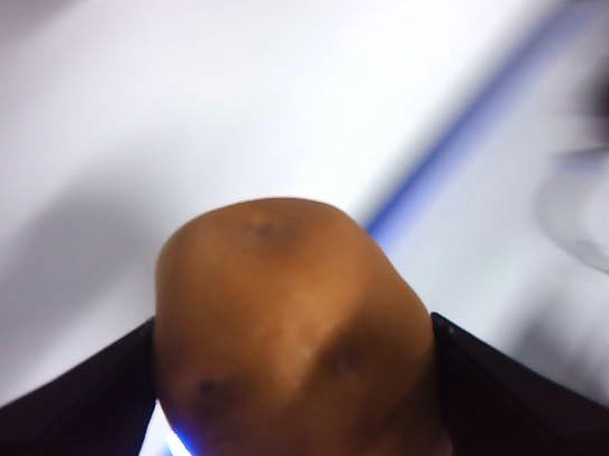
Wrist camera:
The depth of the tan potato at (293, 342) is 4 inches.
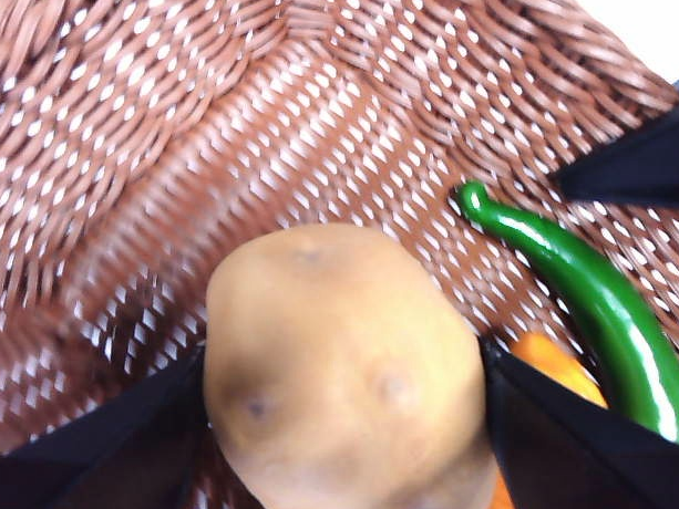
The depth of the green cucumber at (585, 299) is 7 inches.
